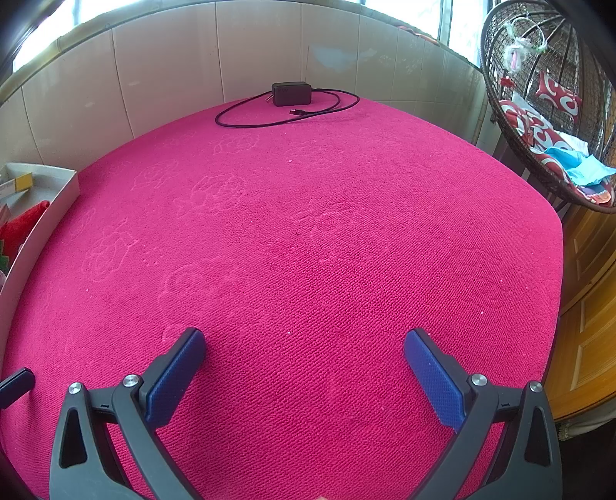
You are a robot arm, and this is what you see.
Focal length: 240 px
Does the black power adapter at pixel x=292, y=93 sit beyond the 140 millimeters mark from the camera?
yes
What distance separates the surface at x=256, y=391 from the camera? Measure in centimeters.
9.7
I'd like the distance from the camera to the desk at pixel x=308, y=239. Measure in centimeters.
15.5
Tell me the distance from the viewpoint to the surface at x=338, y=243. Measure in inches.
6.0
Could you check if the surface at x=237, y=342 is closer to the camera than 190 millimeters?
yes
